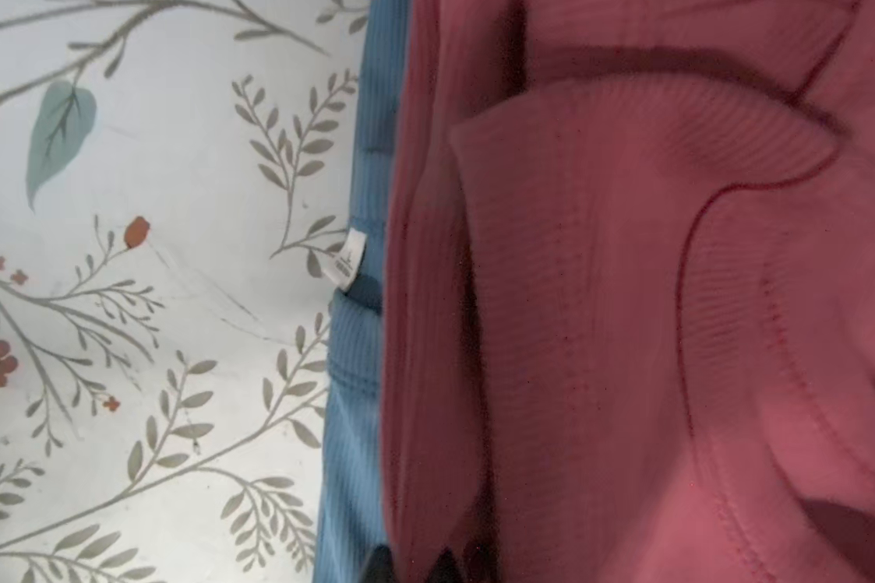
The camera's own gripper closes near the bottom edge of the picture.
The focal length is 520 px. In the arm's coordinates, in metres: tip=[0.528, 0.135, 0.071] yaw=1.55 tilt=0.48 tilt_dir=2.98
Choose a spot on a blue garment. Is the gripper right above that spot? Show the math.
Blue garment: at (354, 386)
Where the gripper would land: (420, 577)
Gap right in the picture ≈ -0.014 m
Gap up in the picture ≈ 0.024 m
Picture right, in the arm's axes = (cos(yaw), sin(yaw)) = (cos(1.55), sin(1.55)) = (0.021, 1.000)
Picture up, in the arm's axes = (-sin(yaw), cos(yaw)) = (-1.000, 0.021)
Move = gap right × picture right + gap up × picture up = -0.014 × (0.021, 1.000) + 0.024 × (-1.000, 0.021) = (-0.024, -0.013) m
Goal = tip + move = (0.528, 0.135) + (-0.024, -0.013) = (0.504, 0.122) m
Distance to move = √((-0.024)² + (-0.013)²) = 0.027 m
Lined up (within 0.02 m)? 0.027 ≥ 0.02, so no
